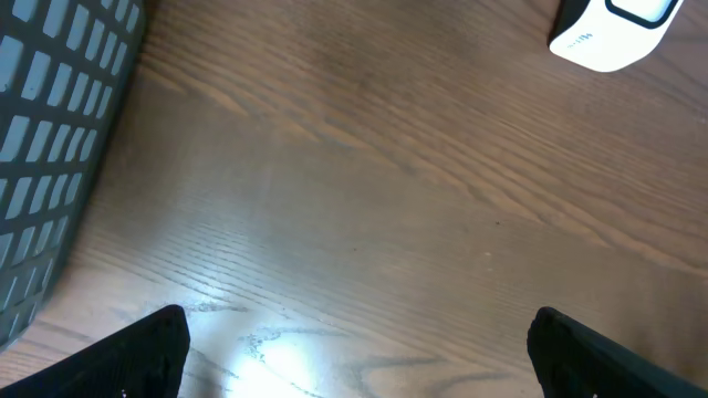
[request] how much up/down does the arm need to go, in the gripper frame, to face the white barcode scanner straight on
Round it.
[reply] Up 3 inches.
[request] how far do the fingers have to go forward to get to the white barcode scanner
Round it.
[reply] 13 inches.
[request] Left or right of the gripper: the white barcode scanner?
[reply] Right.
